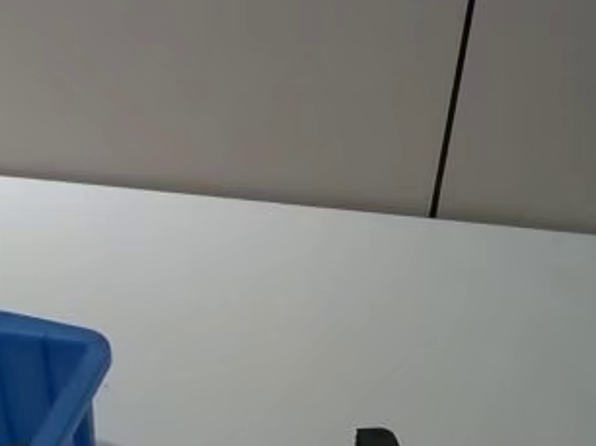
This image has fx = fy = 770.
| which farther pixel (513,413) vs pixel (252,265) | pixel (252,265) |
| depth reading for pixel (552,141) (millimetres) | 526 |
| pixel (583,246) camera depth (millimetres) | 524 |
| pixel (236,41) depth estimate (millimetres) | 512 |
